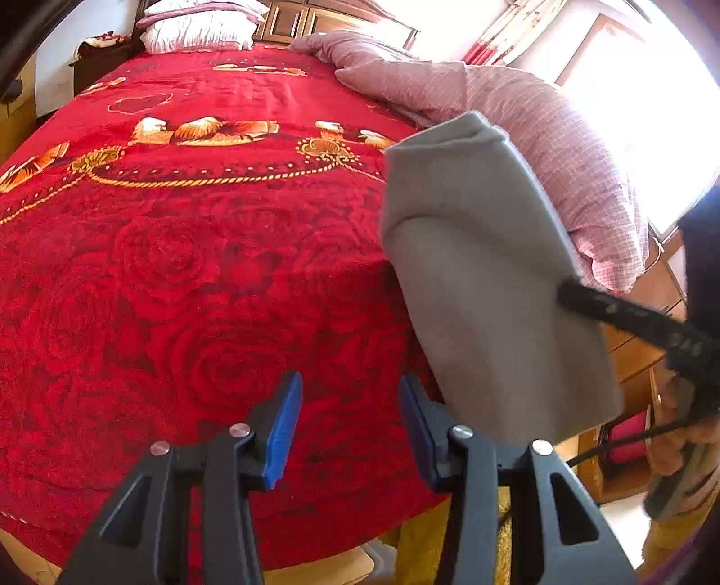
Q: At which pixel can you see the bedspread, and how far away, in cm?
A: 179,269, 16 cm
Q: Compute the depth of the point at 312,219 in camera coordinates. Round it. Reply in plain English.
A: About 23 cm.
Q: For this image, determine the depth of the point at 476,284. Round it. Reply in plain English.
A: 16 cm.
